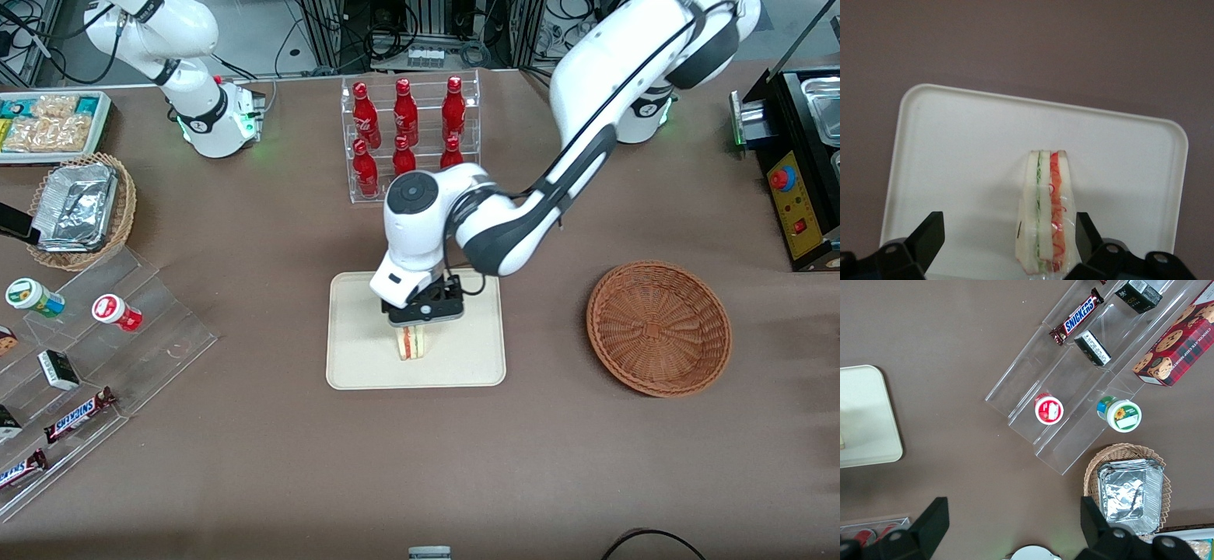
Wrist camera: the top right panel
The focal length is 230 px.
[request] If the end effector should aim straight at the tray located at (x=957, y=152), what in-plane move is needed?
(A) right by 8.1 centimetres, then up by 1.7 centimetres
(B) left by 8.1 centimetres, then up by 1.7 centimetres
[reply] (B) left by 8.1 centimetres, then up by 1.7 centimetres
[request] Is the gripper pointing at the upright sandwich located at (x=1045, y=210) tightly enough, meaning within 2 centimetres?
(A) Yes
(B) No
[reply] (B) No
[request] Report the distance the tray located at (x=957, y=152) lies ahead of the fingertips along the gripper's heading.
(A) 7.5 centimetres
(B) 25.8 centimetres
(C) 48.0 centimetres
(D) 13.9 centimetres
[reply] (D) 13.9 centimetres
